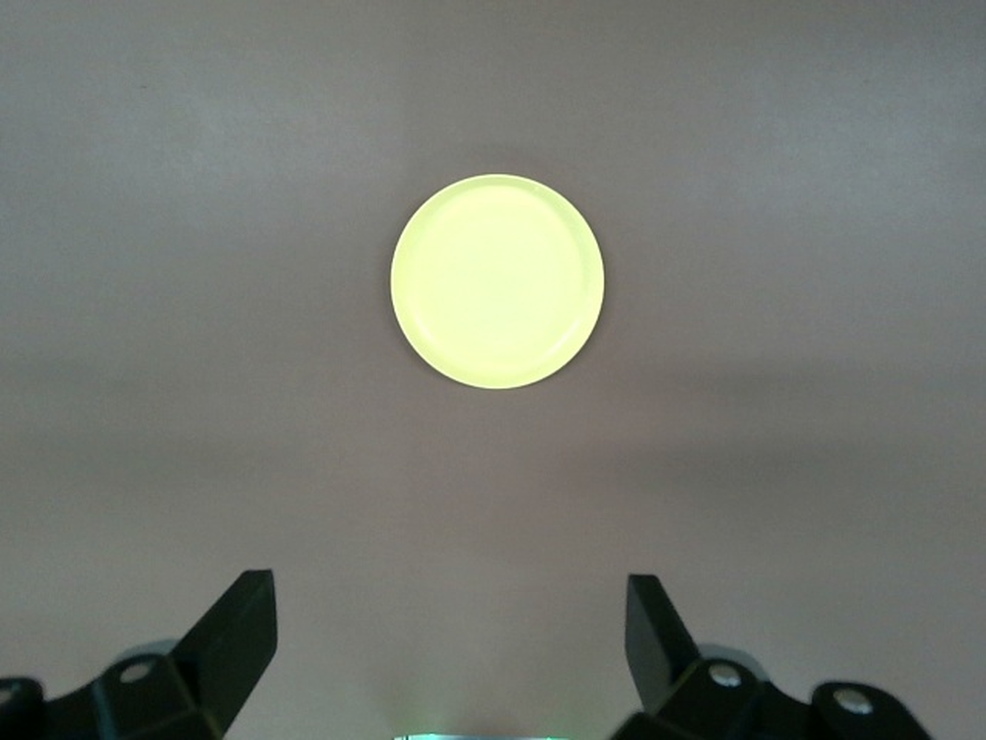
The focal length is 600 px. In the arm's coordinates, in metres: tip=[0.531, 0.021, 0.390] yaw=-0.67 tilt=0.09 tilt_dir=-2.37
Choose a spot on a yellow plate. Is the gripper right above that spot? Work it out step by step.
Yellow plate: at (498, 262)
Going straight down, the gripper lands at: (485, 350)
Error right in the image ≈ 0.013 m
Error up in the image ≈ 0.078 m
Image right, in the arm's axes = (cos(yaw), sin(yaw)) = (cos(-0.67), sin(-0.67)) = (0.784, -0.621)
Image up, in the arm's axes = (-sin(yaw), cos(yaw)) = (0.621, 0.784)
Move = error right * image right + error up * image up = 0.013 * (0.784, -0.621) + 0.078 * (0.621, 0.784) = (0.059, 0.053) m
Target = tip + move = (0.531, 0.021) + (0.059, 0.053) = (0.590, 0.074) m
Distance to move = sqrt(0.059^2 + 0.053^2) = 0.079 m
Lined up (within 0.02 m)? 0.079 >= 0.02, so no
